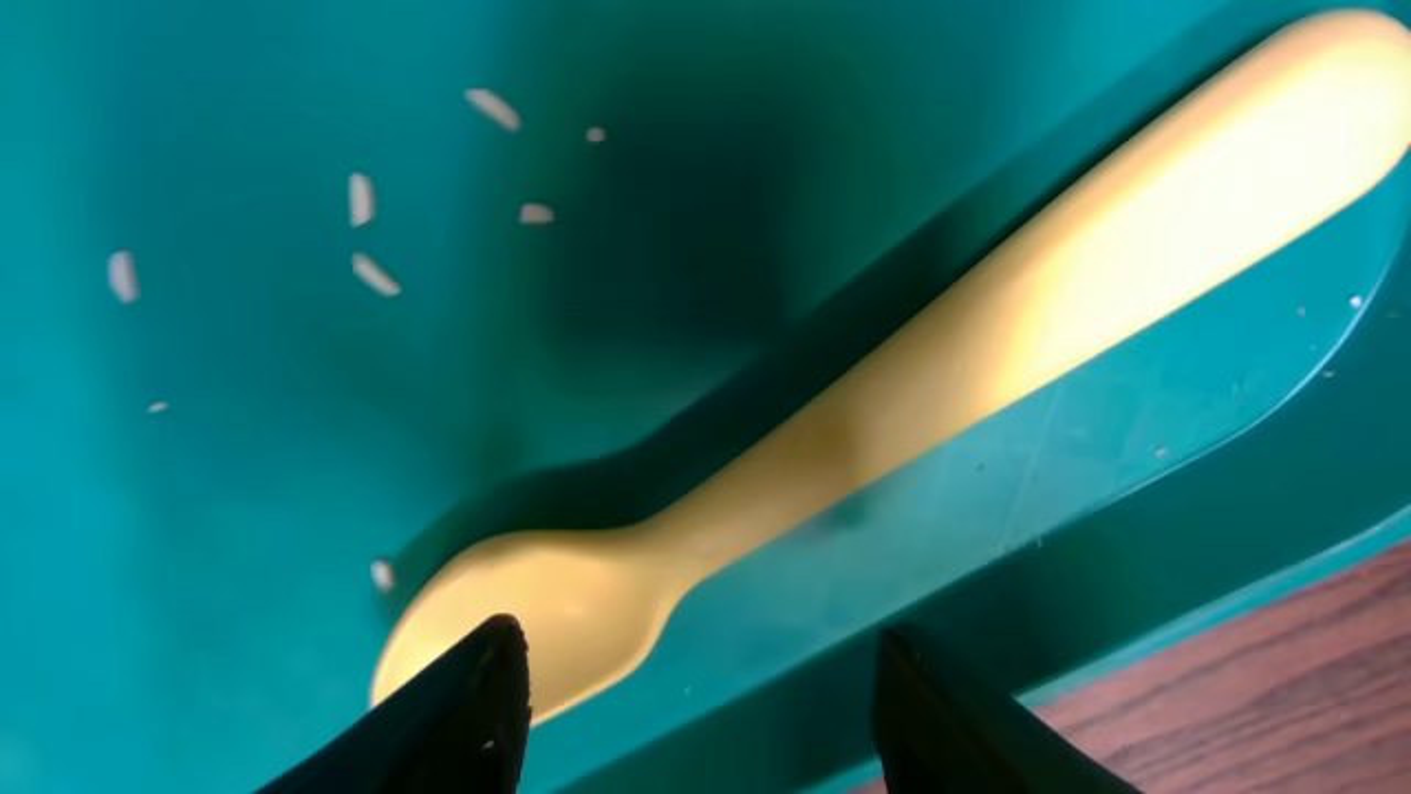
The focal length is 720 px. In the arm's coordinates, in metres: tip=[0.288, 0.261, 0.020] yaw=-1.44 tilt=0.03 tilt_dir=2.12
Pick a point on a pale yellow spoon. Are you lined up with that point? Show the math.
Pale yellow spoon: at (1282, 142)
Where the gripper would land: (701, 569)
Error right in the image ≈ 0.063 m
Error up in the image ≈ 0.063 m
Image right, in the arm's axes = (cos(yaw), sin(yaw)) = (cos(-1.44), sin(-1.44)) = (0.130, -0.991)
Image up, in the arm's axes = (-sin(yaw), cos(yaw)) = (0.991, 0.130)
Move = error right × image right + error up × image up = 0.063 × (0.130, -0.991) + 0.063 × (0.991, 0.130) = (0.071, -0.054) m
New position = tip + move = (0.288, 0.261) + (0.071, -0.054) = (0.359, 0.207) m
Distance to move = √(0.071² + (-0.054)²) = 0.089 m
Lined up (within 0.02 m)? 0.089 ≥ 0.02, so no
